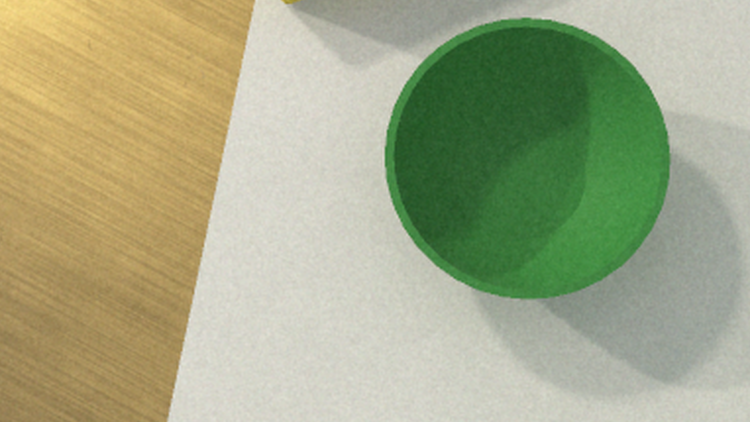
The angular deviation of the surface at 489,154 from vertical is 90°.
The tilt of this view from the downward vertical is 9°.
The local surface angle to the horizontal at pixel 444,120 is 46°.
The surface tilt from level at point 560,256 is 50°.
